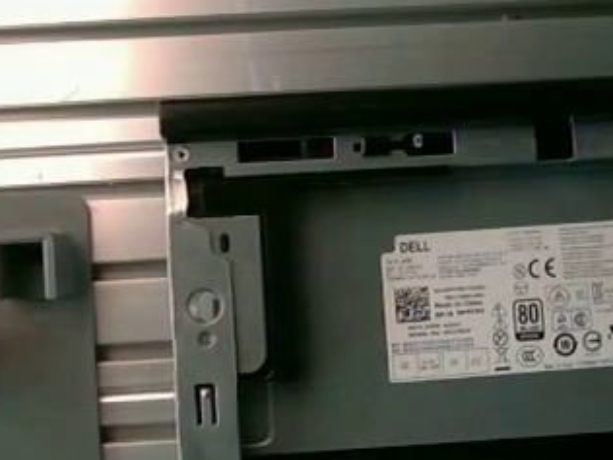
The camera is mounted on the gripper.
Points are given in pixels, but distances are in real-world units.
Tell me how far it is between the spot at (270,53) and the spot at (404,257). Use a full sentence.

The direct distance between the spot at (270,53) and the spot at (404,257) works out to 19 centimetres.

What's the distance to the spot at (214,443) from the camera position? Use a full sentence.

Seen from the camera, the spot at (214,443) lies at a depth of 21 centimetres.

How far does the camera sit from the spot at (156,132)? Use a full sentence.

Along the camera's viewing axis, the spot at (156,132) is 37 centimetres out.

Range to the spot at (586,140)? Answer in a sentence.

The distance between the camera and the spot at (586,140) comes out to 23 centimetres.

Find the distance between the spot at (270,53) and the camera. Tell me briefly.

The spot at (270,53) is at a depth of 38 centimetres.

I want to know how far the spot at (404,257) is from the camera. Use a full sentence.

The camera is separated from the spot at (404,257) by 23 centimetres.

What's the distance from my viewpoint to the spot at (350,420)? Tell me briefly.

The depth of the spot at (350,420) is 22 centimetres.

